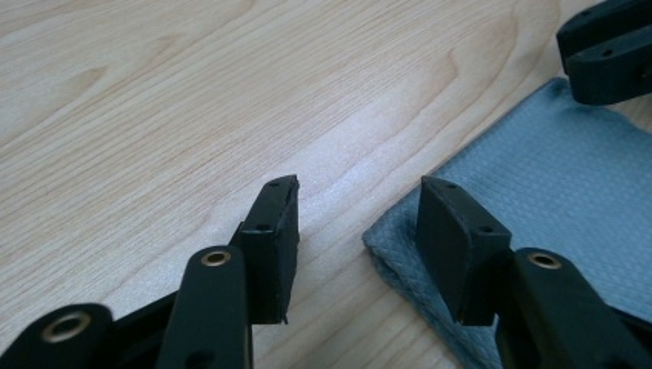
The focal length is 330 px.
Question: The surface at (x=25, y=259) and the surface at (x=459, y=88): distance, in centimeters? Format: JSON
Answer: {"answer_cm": 17.8}

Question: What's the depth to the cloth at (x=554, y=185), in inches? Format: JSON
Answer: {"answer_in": 4.3}

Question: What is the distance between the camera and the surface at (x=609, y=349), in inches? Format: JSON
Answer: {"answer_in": 1.8}

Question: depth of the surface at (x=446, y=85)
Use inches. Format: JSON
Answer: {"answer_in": 6.0}

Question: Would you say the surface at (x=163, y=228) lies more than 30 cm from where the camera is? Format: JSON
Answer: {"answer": false}

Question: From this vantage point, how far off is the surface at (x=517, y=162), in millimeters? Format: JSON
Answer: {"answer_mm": 114}

